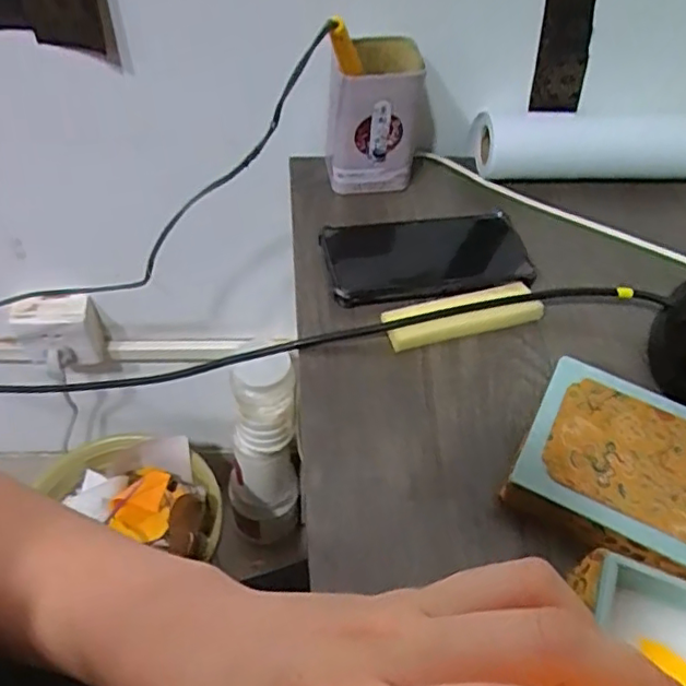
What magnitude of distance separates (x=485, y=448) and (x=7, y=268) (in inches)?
23.87

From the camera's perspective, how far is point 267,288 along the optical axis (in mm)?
794

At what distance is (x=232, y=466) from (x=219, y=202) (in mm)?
517

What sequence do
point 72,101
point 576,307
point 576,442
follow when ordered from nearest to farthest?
point 576,442, point 576,307, point 72,101

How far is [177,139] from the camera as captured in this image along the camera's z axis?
70.1cm

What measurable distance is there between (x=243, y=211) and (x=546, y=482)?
0.419 metres

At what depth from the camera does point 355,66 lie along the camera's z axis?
518 millimetres

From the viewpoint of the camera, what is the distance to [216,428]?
1037mm

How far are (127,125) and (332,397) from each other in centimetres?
38.7

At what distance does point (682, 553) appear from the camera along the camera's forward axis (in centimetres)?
37.4

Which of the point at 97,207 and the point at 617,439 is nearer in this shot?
the point at 617,439

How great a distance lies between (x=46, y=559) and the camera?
26.0 centimetres

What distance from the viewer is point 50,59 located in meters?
0.541

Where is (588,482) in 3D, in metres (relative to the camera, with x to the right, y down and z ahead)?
(0.148, 0.084, 0.397)

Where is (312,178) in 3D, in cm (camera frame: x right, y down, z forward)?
(-2.7, -14.9, 59.5)

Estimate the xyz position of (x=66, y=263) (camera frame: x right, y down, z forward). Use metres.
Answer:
(-0.352, -0.101, 0.833)

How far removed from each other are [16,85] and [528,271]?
46.9 centimetres

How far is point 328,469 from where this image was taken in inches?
16.54

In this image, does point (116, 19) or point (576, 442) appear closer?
point (576, 442)

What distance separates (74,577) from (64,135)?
548mm

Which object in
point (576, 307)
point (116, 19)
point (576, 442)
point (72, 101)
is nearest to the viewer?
point (576, 442)

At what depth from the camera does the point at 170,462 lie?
0.894 m

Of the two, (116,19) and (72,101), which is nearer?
(116,19)
